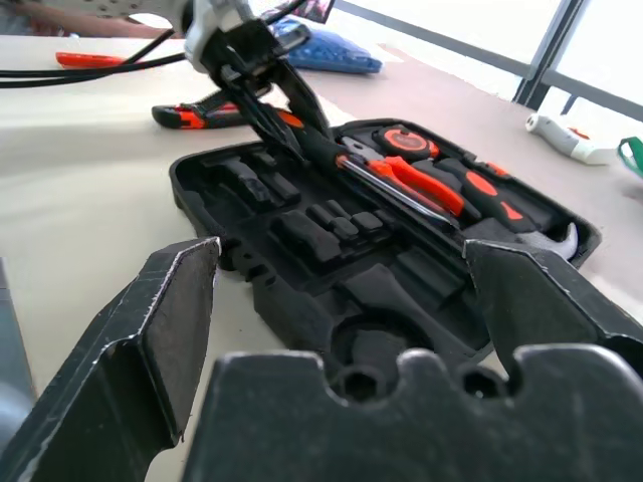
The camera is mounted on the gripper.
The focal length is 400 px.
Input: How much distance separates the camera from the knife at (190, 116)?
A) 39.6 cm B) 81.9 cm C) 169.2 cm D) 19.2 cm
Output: A) 39.6 cm
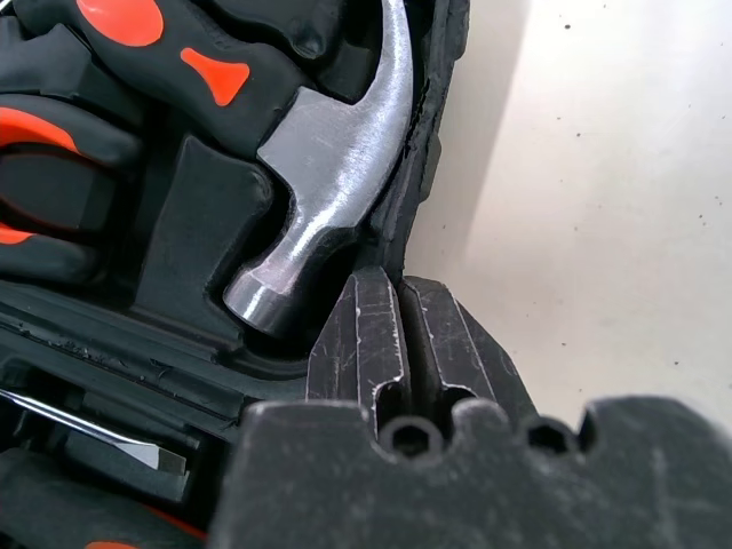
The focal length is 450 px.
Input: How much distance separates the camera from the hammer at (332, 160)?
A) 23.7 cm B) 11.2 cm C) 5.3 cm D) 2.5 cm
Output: B) 11.2 cm
